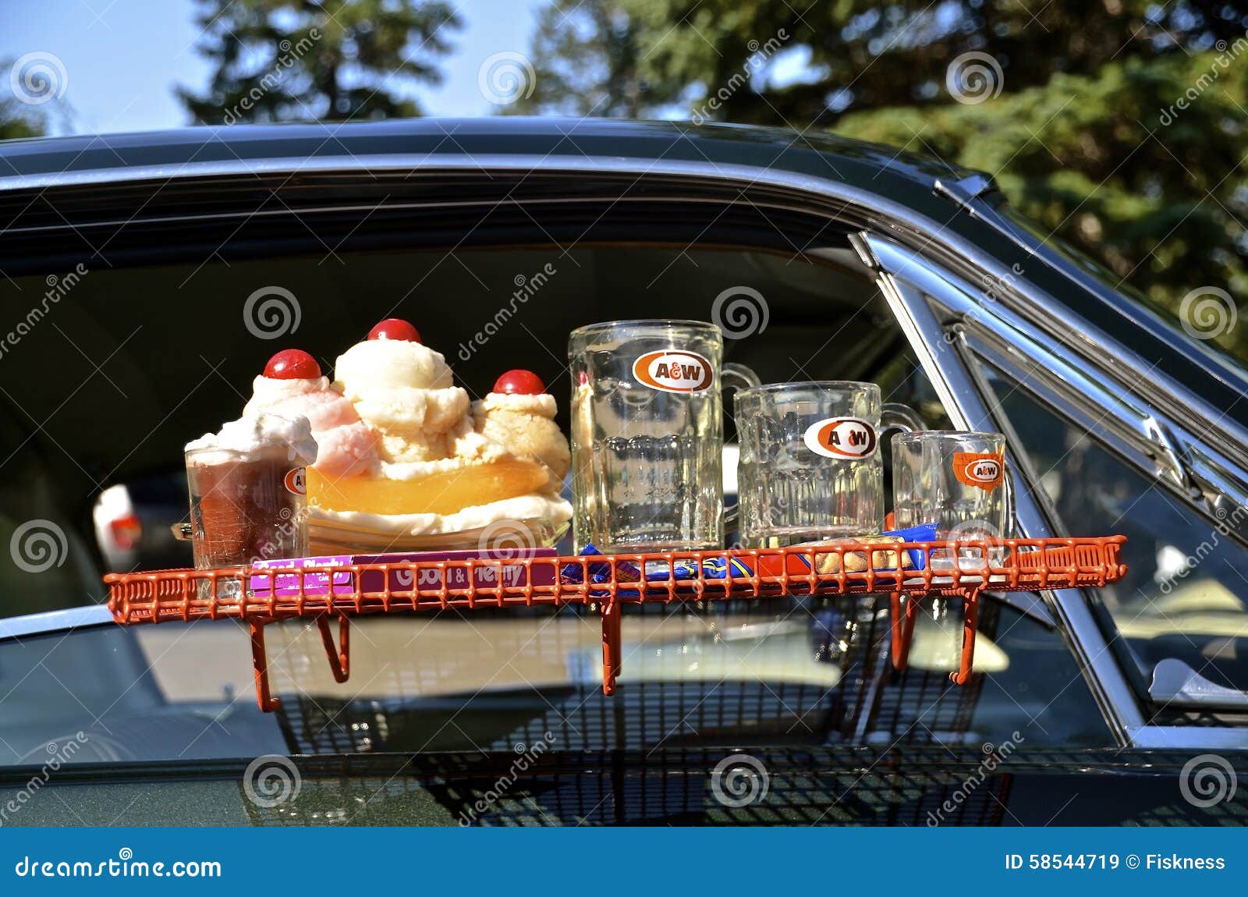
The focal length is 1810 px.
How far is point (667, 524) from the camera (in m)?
1.23
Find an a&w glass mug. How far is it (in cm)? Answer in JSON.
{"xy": [648, 433], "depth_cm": 121.3}
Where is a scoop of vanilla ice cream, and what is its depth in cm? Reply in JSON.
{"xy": [405, 398], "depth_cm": 120.9}
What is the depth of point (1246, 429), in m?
1.17
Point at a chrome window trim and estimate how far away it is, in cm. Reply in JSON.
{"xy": [1027, 510], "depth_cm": 124.0}
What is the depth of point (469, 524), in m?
1.20
